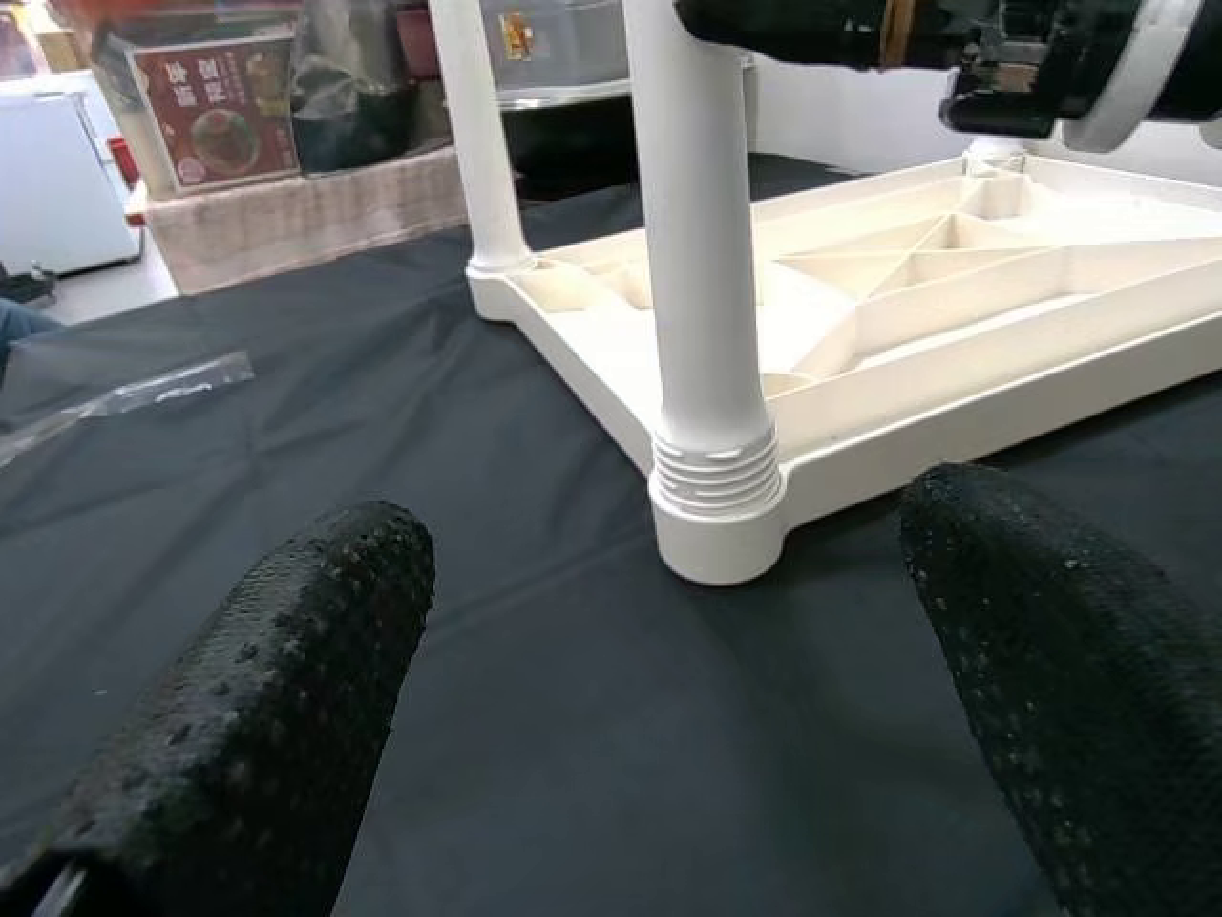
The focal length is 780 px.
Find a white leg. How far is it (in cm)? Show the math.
Location: (715, 482)
Edges: (693, 39), (722, 583)
Size in the image = sqrt((722 - 693)**2 + (583 - 39)**2) = 545 px
Real size ~ 17.6 cm
Depth = focal length * real size / size in the image = 780 * 17.6 / 545 = 25.2 cm
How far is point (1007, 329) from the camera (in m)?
0.323
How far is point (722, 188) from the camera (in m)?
0.229
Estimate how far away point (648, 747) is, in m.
0.234
